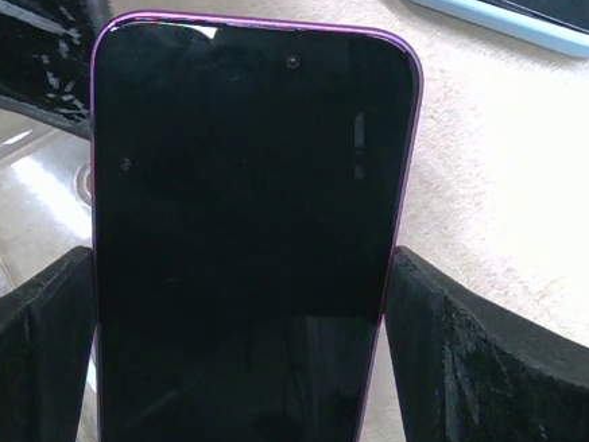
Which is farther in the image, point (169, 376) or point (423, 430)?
point (169, 376)

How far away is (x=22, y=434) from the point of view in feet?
0.304

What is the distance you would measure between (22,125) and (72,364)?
9.4cm

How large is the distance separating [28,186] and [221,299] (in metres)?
0.083

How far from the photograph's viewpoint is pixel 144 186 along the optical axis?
130mm

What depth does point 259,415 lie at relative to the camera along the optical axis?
150 millimetres

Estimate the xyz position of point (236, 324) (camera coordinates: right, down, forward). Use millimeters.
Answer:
(-14, 25, 143)

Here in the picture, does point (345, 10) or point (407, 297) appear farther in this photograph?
point (345, 10)

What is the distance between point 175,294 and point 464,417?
0.235ft

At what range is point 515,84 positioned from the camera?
18.0 cm

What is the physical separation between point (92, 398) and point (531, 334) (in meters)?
0.138

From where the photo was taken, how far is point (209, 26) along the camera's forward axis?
119mm

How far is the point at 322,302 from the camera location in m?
0.143

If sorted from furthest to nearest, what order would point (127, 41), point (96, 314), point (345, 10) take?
point (345, 10), point (96, 314), point (127, 41)

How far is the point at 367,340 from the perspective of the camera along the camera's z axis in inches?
5.78

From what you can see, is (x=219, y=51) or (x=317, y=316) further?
(x=317, y=316)

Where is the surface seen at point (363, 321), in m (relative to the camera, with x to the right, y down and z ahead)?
(0.016, 0.024, 0.145)

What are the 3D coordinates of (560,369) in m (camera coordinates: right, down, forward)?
(0.033, 0.018, 0.076)

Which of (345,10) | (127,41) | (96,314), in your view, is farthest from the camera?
(345,10)

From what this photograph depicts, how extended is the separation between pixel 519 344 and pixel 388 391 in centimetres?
10.1

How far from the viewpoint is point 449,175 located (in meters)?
0.181

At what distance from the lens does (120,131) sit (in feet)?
0.409

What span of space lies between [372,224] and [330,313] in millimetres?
24
